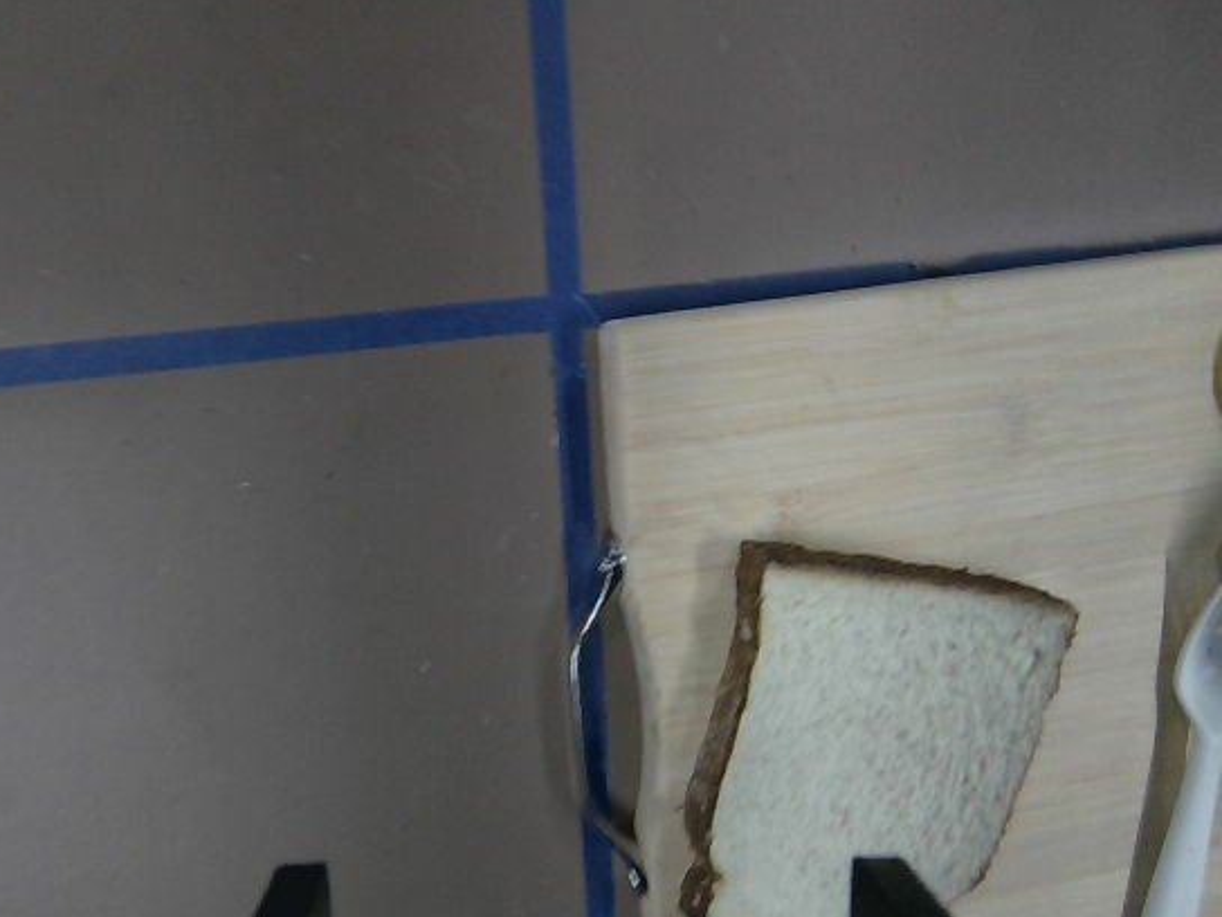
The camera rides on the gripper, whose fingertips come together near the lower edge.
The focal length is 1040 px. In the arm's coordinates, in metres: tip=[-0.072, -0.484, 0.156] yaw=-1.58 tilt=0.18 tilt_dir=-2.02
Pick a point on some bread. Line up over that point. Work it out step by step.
Bread: pixel (886, 691)
Where the gripper would land: (466, 624)
Offset right in the picture ≈ 0.122 m
Offset up in the picture ≈ -0.023 m
Picture right, in the arm's axes = (cos(yaw), sin(yaw)) = (cos(-1.58), sin(-1.58)) = (-0.009, -1.000)
Picture up, in the arm's axes = (-sin(yaw), cos(yaw)) = (1.000, -0.009)
Move = offset right × picture right + offset up × picture up = 0.122 × (-0.009, -1.000) + (-0.023) × (1.000, -0.009) = (-0.024, -0.122) m
Target = tip + move = (-0.072, -0.484) + (-0.024, -0.122) = (-0.096, -0.606) m
Length of the move = √((-0.024)² + (-0.122)²) = 0.124 m
Lined up before the move (within 0.02 m)? 0.124 ≥ 0.02, so no
